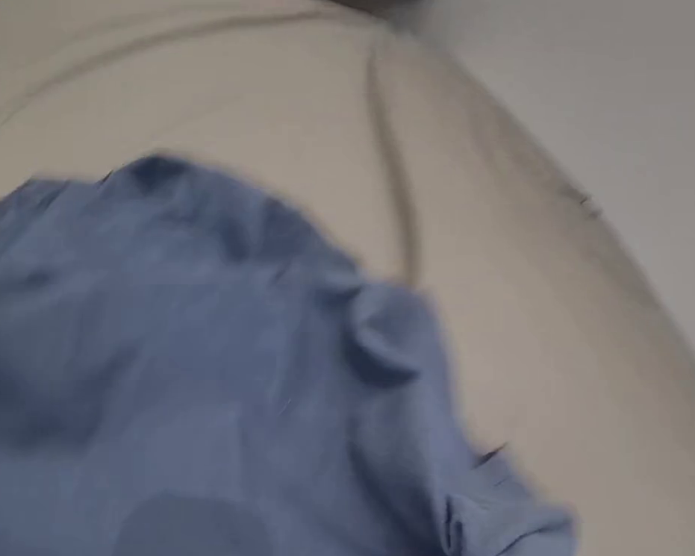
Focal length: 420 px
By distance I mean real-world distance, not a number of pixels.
1. Work out how far pixel <650, 477> is from pixel <353, 112>. Use a full sentence.
The 3D distance between pixel <650, 477> and pixel <353, 112> comes to 625 mm.
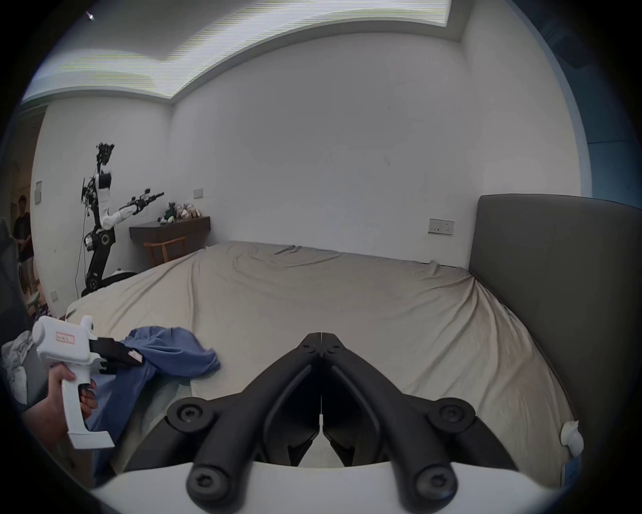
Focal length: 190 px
2. Work out how far pixel <291, 236> is from the shirt located at <173, 352>. Use a full sentence.
The 3D distance between pixel <291, 236> and the shirt located at <173, 352> comes to 1213 mm.
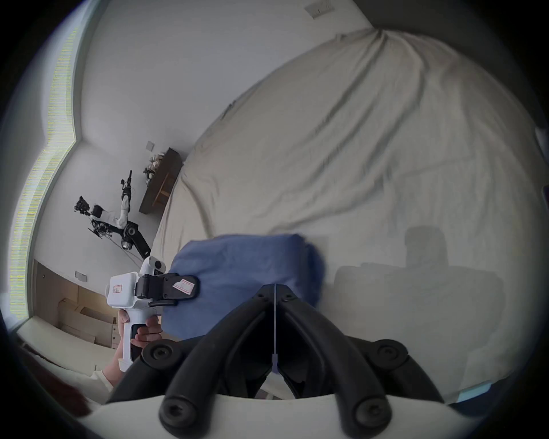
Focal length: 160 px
3. Work out how far pixel <158, 189> is from the wooden shelf located at <162, 181>. Use a full sentence.
The 3D distance between pixel <158, 189> and the wooden shelf located at <162, 181> comes to 102 mm.
